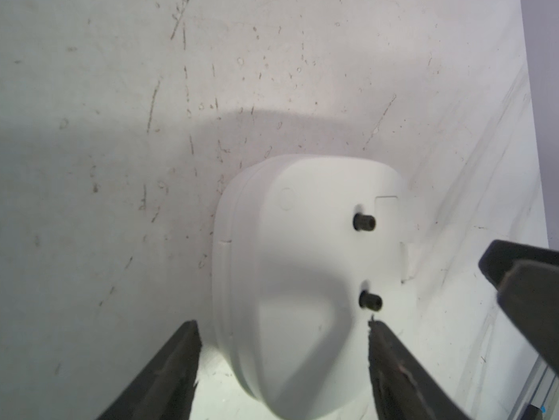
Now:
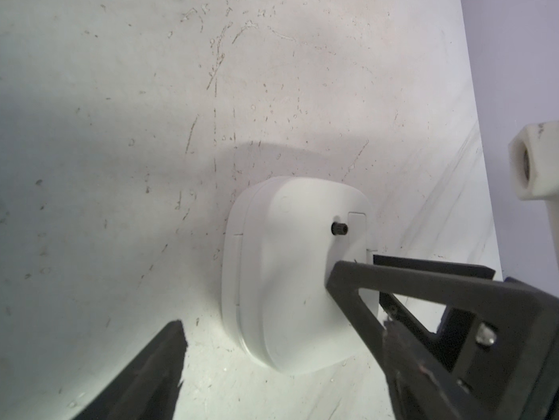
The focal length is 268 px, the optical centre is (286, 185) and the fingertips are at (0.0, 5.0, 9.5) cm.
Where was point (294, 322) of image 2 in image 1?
[307, 354]
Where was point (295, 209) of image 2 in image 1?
[301, 203]
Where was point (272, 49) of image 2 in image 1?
out of view
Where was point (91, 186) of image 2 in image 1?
[7, 191]
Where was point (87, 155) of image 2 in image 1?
out of view
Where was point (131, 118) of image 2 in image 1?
[58, 89]
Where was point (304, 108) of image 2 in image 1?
[311, 57]
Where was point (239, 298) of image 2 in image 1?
[232, 326]
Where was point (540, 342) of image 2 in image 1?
out of view
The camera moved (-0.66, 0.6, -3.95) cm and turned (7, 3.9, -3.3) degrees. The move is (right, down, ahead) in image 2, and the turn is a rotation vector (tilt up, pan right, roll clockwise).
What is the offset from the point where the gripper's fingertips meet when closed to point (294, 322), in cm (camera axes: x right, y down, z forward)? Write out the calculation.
Same point in image 1: (307, 354)
Lens distortion: small
Without the rotation = (307, 354) rotated by (-7, -3.9, 3.3) degrees = (278, 404)
Disparity in y = 404 - 322 = 82 px
Pixels from centre = 404 - 185 = 219 px
Depth = (focal length * move down - pixels from centre * move ahead) / disparity = (268 * 0.6 - 219 * (-3.95)) / 82 = (160.8 - (-865.05)) / 82 = 1025.85 / 82 = 12.5 cm
Right of the camera ~ 0.4 cm
Down from the camera ~ 6.0 cm
Offset = (right, down, depth) - fingertips = (0.4, 6.0, 12.5) - (0.0, 5.0, 9.5) = (0.4, 1.0, 3.0) cm
Would the fingertips close on that exact spot? no
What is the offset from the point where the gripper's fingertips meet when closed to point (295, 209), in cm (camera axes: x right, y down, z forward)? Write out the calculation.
Same point in image 1: (301, 203)
Lens distortion: small
Without the rotation = (301, 203) rotated by (-7, -3.9, 3.3) degrees = (281, 237)
Disparity in y = 237 - 209 = 28 px
Pixels from centre = 237 - 185 = 52 px
Depth = (focal length * move down - pixels from centre * move ahead) / disparity = (268 * 0.6 - 52 * (-3.95)) / 28 = (160.8 - (-205.4)) / 28 = 366.2 / 28 = 13.1 cm
Right of the camera = (x - centre x) * depth / focal length = (295 - 286) * 13.1 / 268 = 0.4 cm
Down from the camera = (y - centre y) * depth / focal length = (209 - 185) * 13.1 / 268 = 1.2 cm
Offset = (right, down, depth) - fingertips = (0.4, 1.2, 13.1) - (0.0, 5.0, 9.5) = (0.4, -3.8, 3.6) cm
Would the fingertips close on that exact spot? no
